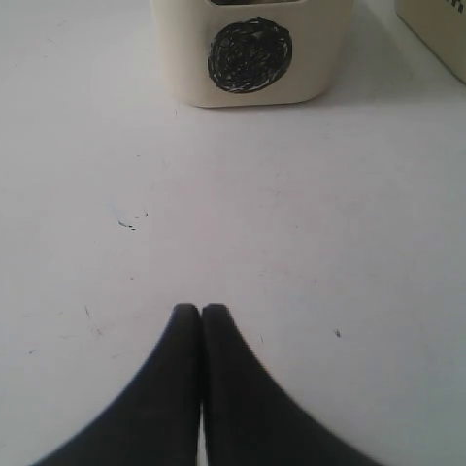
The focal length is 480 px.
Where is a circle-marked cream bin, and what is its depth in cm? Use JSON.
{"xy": [254, 53], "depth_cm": 38.3}
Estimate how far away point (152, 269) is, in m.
0.294
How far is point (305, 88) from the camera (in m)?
0.417
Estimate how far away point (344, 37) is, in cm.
40.1
